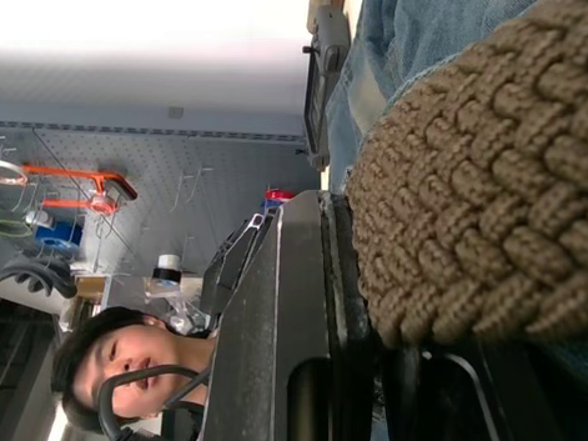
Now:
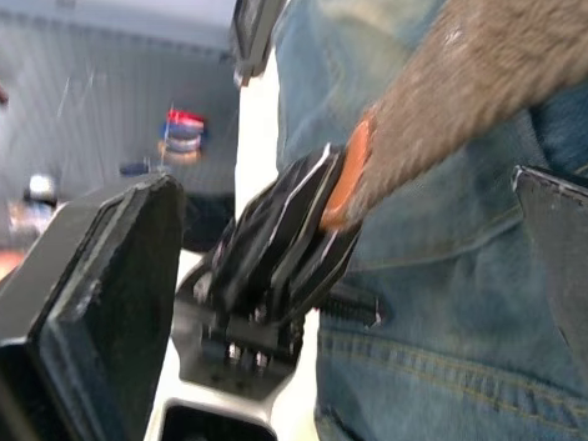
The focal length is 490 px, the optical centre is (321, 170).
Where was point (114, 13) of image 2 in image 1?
[213, 116]
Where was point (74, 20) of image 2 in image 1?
[183, 128]
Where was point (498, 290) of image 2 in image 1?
hidden
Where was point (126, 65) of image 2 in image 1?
[227, 157]
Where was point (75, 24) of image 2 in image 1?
[184, 130]
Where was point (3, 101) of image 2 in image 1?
[134, 197]
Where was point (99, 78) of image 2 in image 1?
[206, 170]
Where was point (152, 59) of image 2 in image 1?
[247, 150]
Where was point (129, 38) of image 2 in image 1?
[226, 135]
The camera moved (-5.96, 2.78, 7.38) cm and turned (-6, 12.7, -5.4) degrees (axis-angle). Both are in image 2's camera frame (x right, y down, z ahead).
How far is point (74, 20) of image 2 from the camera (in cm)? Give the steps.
In image 1: (183, 128)
Lens distortion: small
Without the rotation = (183, 128) rotated by (6, -12.7, 5.4) degrees = (60, 49)
Disparity in y = 49 - 20 = 29 px
Pixels from centre = 49 - 170 = -121 px
Depth = (focal length * move down - pixels from centre * move ahead) / disparity = (490 * 2.78 - (-121) * 7.38) / 29 = (1362.2 - (-892.98)) / 29 = 2255.18 / 29 = 77.8 cm
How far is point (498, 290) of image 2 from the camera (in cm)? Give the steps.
In image 1: hidden, so can't triangulate
Depth: about 16.4 cm
